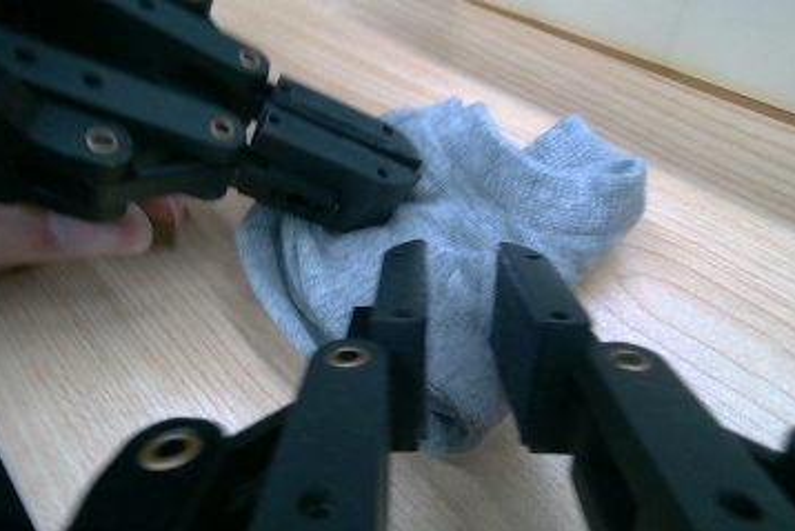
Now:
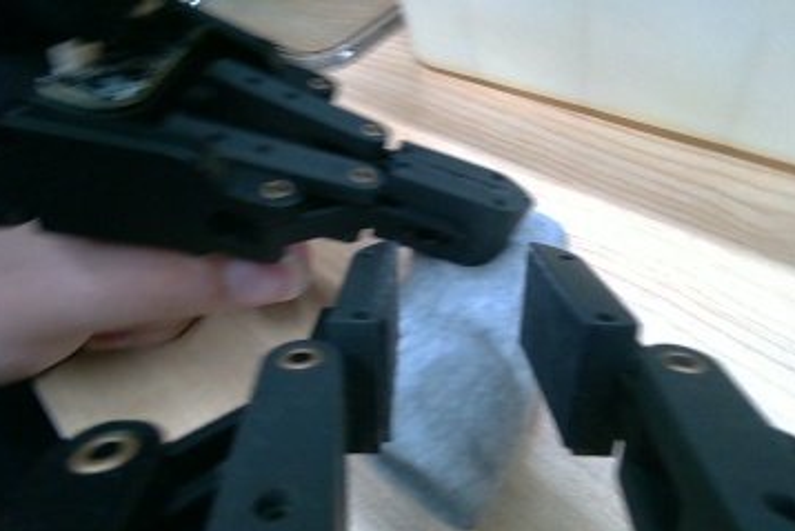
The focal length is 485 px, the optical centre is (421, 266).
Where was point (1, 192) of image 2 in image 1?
out of view
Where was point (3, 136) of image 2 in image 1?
out of view
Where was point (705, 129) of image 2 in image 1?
out of view
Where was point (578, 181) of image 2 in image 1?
[657, 156]
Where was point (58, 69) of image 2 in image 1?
out of view
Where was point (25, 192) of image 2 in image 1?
out of view
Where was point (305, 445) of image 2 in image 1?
on the gripper
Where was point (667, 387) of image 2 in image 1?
on the gripper
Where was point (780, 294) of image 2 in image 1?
out of view
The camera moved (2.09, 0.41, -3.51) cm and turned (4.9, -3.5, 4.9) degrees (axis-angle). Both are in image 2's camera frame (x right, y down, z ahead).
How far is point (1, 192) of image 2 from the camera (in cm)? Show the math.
In image 1: out of view, so can't triangulate
Depth by eye ≈ 9.6 cm
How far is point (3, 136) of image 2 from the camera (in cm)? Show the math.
In image 1: out of view, so can't triangulate
Depth by eye ≈ 9.0 cm
